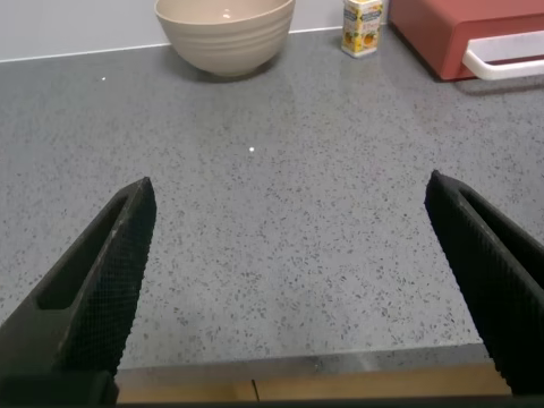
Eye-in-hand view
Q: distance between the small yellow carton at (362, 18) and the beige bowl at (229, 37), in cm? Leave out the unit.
19.5

